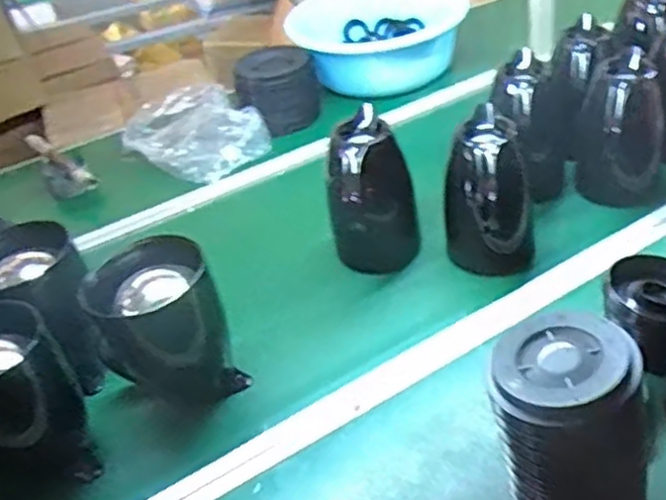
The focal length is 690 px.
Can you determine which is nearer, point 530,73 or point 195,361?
point 195,361

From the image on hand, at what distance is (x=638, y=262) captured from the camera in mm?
799

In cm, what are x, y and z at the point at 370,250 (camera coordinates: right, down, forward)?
(5.5, 0.0, 98.3)

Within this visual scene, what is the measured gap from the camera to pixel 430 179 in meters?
1.221

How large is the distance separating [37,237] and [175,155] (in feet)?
1.527

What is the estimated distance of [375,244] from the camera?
0.984 m

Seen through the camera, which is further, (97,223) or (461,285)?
(97,223)

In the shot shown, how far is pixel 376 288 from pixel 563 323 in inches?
16.82

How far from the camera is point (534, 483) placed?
609 millimetres

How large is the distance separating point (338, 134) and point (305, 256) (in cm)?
20.4

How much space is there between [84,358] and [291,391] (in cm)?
24.2

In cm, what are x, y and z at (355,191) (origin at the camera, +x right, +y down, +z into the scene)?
(3.1, -7.6, 90.1)

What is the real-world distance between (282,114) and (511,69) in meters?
0.494

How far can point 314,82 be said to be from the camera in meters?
1.353

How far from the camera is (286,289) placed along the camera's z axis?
99.5 centimetres

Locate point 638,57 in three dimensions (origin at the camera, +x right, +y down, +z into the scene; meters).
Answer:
(0.445, -0.280, 0.955)

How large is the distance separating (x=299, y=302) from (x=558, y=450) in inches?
18.20

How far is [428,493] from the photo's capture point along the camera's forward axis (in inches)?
27.97

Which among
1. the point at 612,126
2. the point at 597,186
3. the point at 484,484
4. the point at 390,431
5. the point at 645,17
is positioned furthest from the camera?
the point at 645,17

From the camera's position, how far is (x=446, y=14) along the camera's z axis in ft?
5.743

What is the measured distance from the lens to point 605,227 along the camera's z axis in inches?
41.57

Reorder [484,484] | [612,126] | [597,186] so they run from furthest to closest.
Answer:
[597,186]
[612,126]
[484,484]

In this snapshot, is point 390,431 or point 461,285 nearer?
point 390,431
